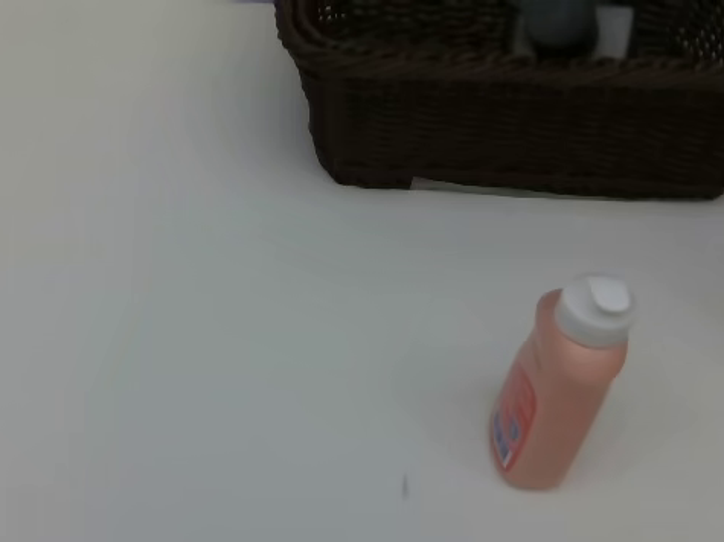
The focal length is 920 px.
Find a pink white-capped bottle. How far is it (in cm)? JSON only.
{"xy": [558, 388], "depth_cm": 35.1}
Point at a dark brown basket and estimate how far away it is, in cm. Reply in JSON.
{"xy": [494, 128], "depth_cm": 48.0}
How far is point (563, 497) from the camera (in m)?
0.410
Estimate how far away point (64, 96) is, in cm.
58.1
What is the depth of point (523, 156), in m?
0.499
